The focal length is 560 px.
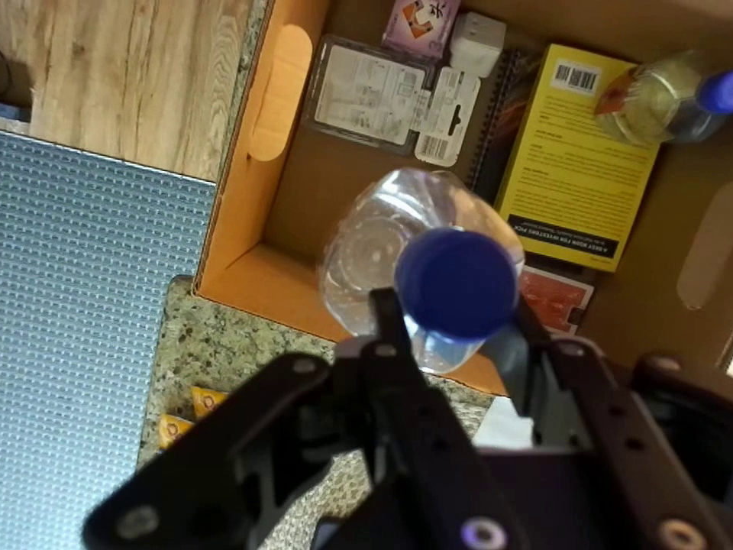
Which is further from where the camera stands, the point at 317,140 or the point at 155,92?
the point at 155,92

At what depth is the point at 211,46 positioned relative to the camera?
143.8cm

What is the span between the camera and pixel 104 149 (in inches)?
59.24

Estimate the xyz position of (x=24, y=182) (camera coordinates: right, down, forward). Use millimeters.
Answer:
(-948, -257, 1521)

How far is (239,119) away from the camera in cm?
38.2

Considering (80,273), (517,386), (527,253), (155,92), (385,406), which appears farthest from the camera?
(80,273)

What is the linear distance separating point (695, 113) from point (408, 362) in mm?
424

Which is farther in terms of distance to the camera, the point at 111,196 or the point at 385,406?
the point at 111,196

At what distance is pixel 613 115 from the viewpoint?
0.54 metres

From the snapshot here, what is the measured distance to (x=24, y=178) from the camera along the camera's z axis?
1.52m

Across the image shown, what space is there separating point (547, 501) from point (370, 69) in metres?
0.57

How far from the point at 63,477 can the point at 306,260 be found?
1540 millimetres

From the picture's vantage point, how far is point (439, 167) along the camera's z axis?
62.8 centimetres

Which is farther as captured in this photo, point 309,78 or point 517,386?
point 309,78

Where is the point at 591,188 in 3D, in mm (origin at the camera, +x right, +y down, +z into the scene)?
(238, -92, 601)

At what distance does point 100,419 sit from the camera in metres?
1.68

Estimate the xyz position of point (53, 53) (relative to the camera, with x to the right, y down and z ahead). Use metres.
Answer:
(-0.823, -0.583, 1.446)

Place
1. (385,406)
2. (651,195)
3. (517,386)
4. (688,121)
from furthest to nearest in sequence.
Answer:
1. (651,195)
2. (688,121)
3. (517,386)
4. (385,406)

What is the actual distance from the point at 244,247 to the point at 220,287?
0.383 ft

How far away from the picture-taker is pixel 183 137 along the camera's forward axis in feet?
4.91

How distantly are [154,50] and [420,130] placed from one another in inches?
44.08

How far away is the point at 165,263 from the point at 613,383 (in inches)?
62.22

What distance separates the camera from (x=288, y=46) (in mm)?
424
